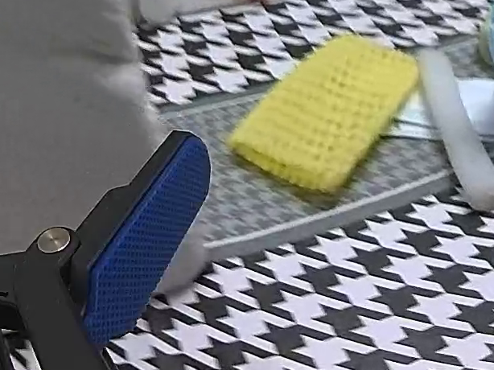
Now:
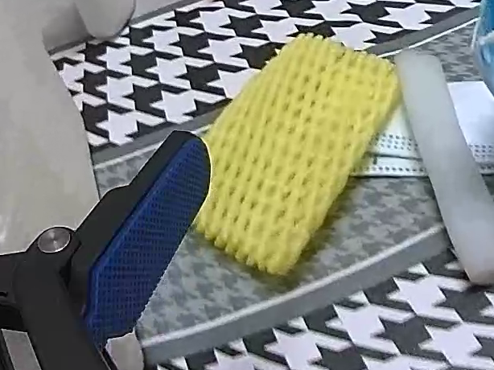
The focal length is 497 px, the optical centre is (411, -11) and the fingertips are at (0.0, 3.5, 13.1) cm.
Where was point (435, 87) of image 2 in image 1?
[447, 76]
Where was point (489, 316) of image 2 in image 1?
[484, 232]
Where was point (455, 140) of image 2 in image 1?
[461, 114]
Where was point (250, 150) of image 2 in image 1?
[302, 109]
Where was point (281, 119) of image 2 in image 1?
[327, 89]
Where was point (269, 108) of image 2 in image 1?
[317, 81]
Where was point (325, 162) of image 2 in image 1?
[358, 124]
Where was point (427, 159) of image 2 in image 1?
[440, 124]
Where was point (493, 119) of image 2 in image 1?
[488, 104]
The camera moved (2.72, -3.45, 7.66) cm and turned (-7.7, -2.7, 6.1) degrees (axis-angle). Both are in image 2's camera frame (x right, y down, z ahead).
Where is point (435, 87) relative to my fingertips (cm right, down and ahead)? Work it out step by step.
In image 1: (447, 76)
Lens distortion: small
Without the rotation = (447, 76) rotated by (7.7, 2.7, -6.1) degrees = (475, 3)
Shift in y = 3 - 87 = -84 px
Pixels from centre = 3 - (-11) = 14 px
Depth = (focal length * move down - pixels from centre * move ahead) / shift = (497 * (-3.45) - 14 * 7.66) / (-84) = (-1714.65 - 107.24) / (-84) = -1821.89 / (-84) = 21.7 cm
Right of the camera = (x - centre x) * depth / focal length = (435 - 411) * 21.7 / 497 = 1.0 cm
Down from the camera = (y - centre y) * depth / focal length = (87 - (-11)) * 21.7 / 497 = 4.3 cm
Offset = (right, down, depth) - fingertips = (1.0, 4.3, 21.7) - (0.0, 3.5, 13.1) = (1.0, 0.8, 8.6) cm
Between the fingers? no
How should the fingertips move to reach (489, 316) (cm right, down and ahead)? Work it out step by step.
In image 1: (484, 232)
Lens distortion: too large to triangulate
Depth ≈ 14.4 cm
Right of the camera ≈ 2.7 cm
Down from the camera ≈ 11.4 cm
Offset = (right, down, depth) - fingertips = (2.7, 11.4, 14.4) - (0.0, 3.5, 13.1) = (2.7, 7.9, 1.3) cm
Between the fingers? no
